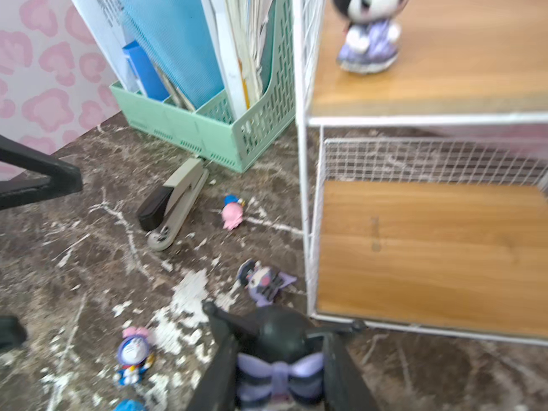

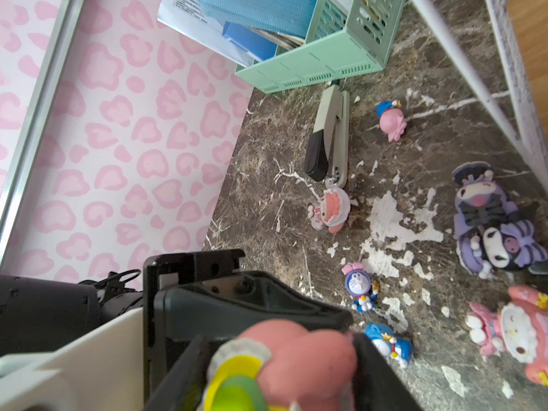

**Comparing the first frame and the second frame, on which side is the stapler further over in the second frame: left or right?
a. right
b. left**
a

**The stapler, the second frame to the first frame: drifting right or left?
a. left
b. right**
a

